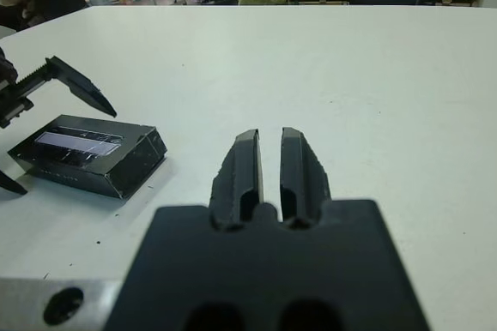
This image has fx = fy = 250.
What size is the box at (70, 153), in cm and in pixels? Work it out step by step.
Actual size ≈ 12.4 cm
Opposite edges: (14, 146), (158, 165)
Apparent size = √((158 - 14)² + (165 - 146)²) = 145 px
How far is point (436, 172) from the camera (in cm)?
18.0
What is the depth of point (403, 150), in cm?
20.1
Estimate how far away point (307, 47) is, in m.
0.41
